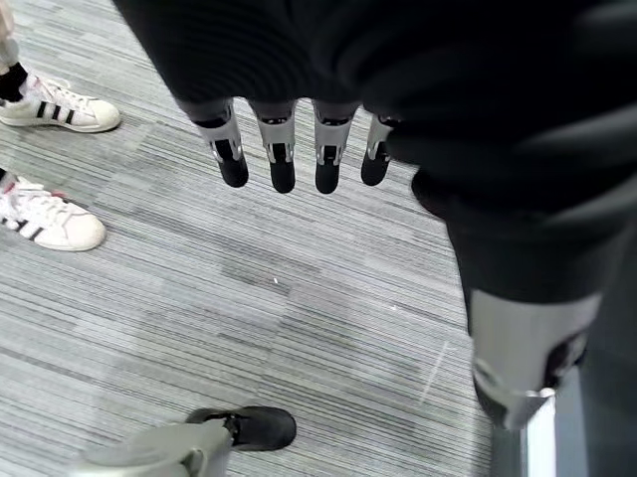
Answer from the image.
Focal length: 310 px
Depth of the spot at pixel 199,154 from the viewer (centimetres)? approx. 74.5 cm
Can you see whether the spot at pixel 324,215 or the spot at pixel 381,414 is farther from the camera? the spot at pixel 324,215
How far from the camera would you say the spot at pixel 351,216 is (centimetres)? approx. 76.3 cm
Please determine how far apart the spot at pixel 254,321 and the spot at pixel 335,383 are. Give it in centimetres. approx. 19.8 cm
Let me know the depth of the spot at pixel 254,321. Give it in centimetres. approx. 61.0 cm
